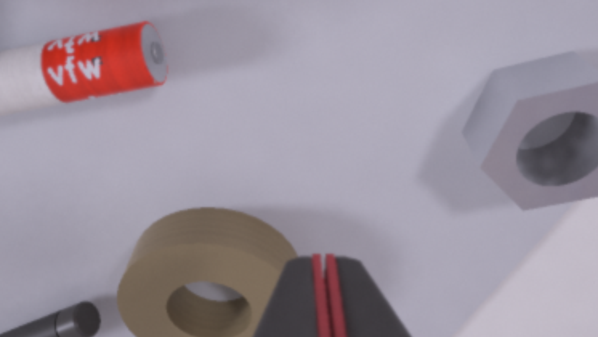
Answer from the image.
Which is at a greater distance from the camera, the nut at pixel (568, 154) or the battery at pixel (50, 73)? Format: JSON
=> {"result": "nut"}
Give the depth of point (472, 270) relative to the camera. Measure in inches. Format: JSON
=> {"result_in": 7.7}
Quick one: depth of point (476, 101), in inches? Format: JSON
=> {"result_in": 6.0}
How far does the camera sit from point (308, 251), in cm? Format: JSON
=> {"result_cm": 19.1}
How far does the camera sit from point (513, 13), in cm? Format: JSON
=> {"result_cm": 13.8}
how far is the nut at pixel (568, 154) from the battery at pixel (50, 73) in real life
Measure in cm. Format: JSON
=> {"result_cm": 15.3}
